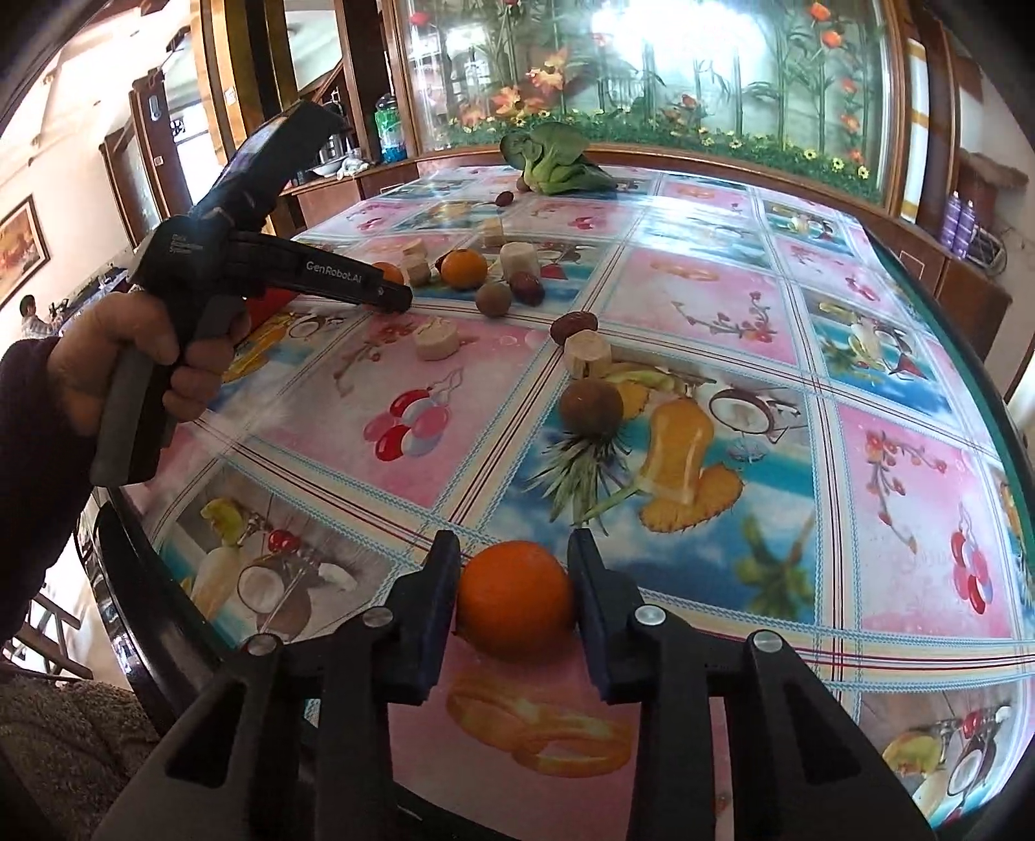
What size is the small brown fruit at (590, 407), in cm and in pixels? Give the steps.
Real size ≈ 2.6 cm
Edge pixels: (558, 406), (623, 409)
Size in the image = √((623 − 558)² + (409 − 406)²) = 65 px
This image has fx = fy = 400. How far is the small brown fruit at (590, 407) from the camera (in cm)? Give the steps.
Depth = focal length × real size / size in the image = 400 × 2.6 / 65 = 16.0 cm
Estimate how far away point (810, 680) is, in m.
0.05
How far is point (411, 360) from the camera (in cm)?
21.5
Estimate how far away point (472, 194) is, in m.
0.50
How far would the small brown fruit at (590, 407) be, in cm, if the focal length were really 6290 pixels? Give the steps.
Depth = focal length × real size / size in the image = 6290 × 2.6 / 65 = 251.6 cm
